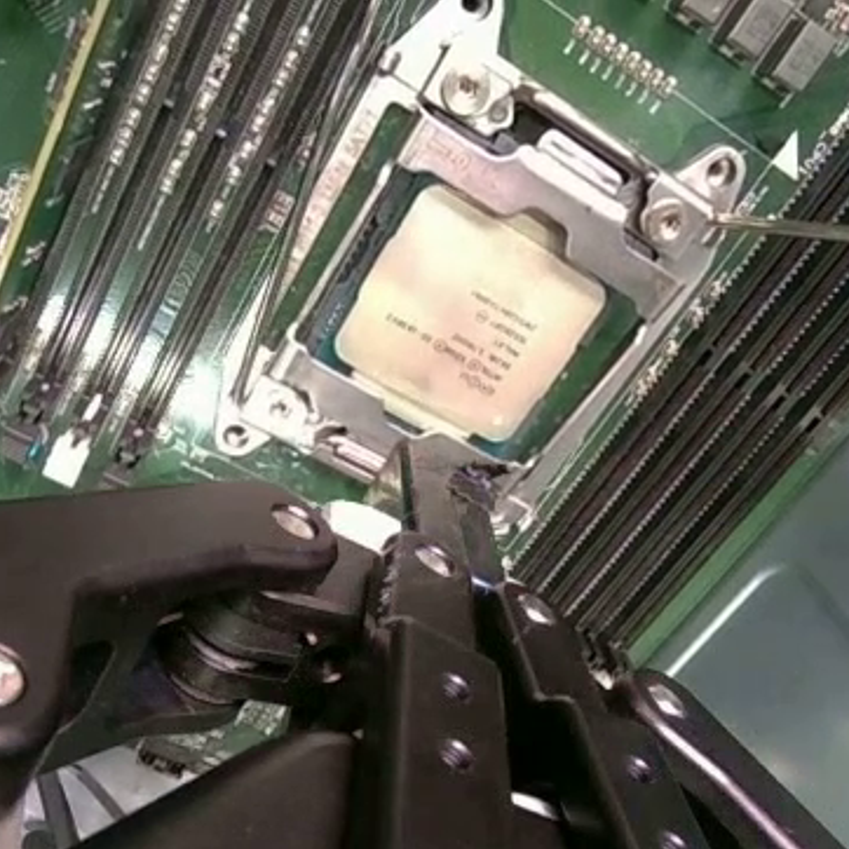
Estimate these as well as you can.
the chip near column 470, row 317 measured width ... 4.3 centimetres
